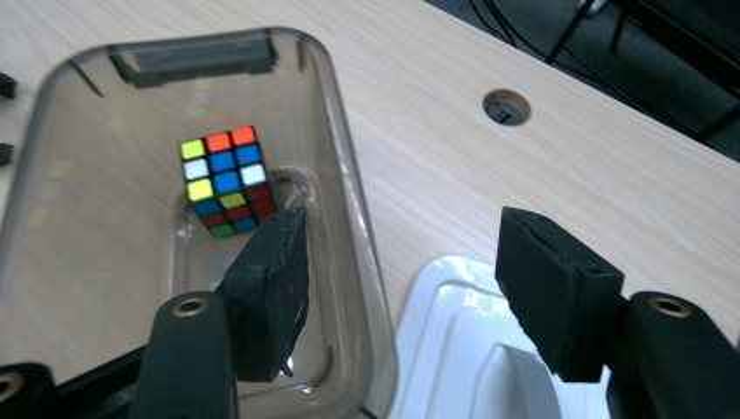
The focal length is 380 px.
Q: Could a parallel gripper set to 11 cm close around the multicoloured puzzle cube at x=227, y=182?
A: Yep.
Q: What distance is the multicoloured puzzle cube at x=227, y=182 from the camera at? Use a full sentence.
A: From where the picture was taken, the multicoloured puzzle cube at x=227, y=182 is about 0.262 m away.
